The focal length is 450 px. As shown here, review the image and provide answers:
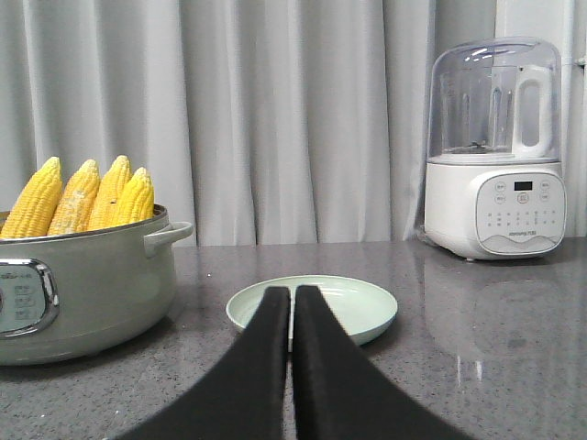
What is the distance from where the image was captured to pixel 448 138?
34.18 inches

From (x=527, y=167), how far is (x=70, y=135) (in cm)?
84.6

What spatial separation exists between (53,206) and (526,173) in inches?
26.92

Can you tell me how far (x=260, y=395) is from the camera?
0.07 metres

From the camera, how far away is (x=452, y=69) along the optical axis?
2.687 feet

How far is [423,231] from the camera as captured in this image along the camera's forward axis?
2.994 ft

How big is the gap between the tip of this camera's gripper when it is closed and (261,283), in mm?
493

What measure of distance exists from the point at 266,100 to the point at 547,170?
518mm

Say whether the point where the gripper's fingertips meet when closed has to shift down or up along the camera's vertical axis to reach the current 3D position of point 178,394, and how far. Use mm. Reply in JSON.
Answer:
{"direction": "down", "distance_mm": 136}

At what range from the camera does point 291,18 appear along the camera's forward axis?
0.87m

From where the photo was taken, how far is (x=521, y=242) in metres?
0.73

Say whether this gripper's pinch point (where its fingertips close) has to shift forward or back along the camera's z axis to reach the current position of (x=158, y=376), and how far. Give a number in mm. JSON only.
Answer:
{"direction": "forward", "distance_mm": 317}

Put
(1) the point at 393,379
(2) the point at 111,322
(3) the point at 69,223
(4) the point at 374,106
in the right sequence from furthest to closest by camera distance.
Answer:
(4) the point at 374,106 > (3) the point at 69,223 > (2) the point at 111,322 > (1) the point at 393,379

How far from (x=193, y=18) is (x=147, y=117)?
8.36 inches

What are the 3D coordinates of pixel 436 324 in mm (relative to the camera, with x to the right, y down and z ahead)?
(165, 138, 533)

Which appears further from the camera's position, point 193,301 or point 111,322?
point 193,301

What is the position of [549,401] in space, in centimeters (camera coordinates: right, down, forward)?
(20.9, 16.0, 37.8)

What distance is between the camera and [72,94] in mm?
914

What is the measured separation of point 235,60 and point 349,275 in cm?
46.6

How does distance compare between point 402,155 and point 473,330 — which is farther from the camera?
point 402,155

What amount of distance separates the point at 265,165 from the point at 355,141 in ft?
0.62

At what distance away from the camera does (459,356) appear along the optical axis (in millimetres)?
457

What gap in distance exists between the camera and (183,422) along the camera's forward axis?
61 mm

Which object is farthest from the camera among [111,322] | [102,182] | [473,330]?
[102,182]

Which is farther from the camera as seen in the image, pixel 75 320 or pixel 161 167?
pixel 161 167

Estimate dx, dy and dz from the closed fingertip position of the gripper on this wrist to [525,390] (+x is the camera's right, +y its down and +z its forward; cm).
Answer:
(19.8, 12.7, 27.5)

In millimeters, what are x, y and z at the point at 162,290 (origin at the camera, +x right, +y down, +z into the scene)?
(-147, 95, 519)
